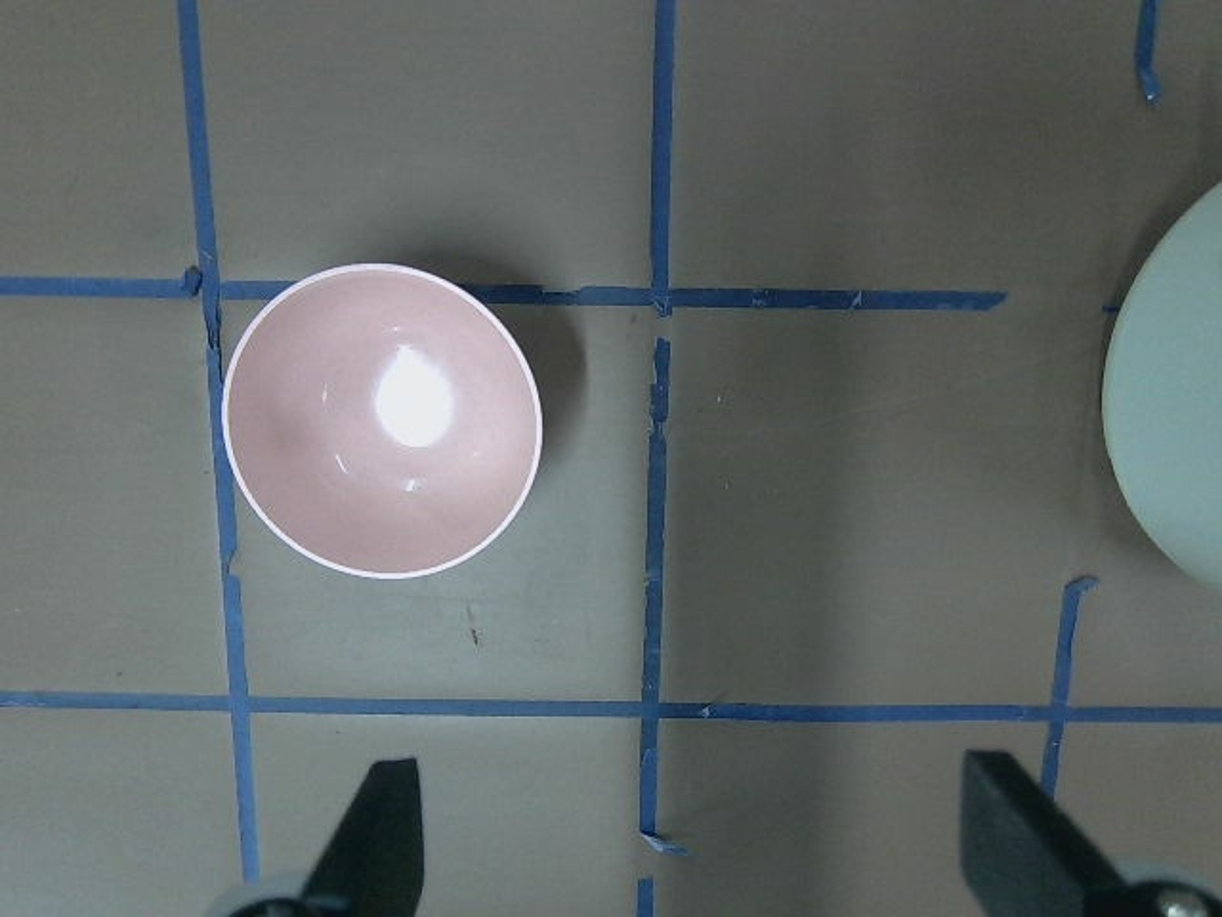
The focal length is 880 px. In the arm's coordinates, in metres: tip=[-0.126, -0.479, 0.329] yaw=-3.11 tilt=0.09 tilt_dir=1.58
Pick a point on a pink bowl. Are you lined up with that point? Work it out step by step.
Pink bowl: at (384, 419)
Spot straight below the gripper: (639, 448)
Offset right in the picture ≈ -0.138 m
Offset up in the picture ≈ 0.018 m
Picture right, in the arm's axes = (cos(yaw), sin(yaw)) = (cos(-3.11), sin(-3.11)) = (-1.000, -0.032)
Picture up, in the arm's axes = (-sin(yaw), cos(yaw)) = (0.032, -1.000)
Move = offset right × picture right + offset up × picture up = -0.138 × (-1.000, -0.032) + 0.018 × (0.032, -1.000) = (0.139, -0.014) m
Goal = tip + move = (-0.126, -0.479) + (0.139, -0.014) = (0.013, -0.493) m
Distance to move = √(0.139² + (-0.014)²) = 0.140 m
Lined up (within 0.02 m)? 0.140 ≥ 0.02, so no
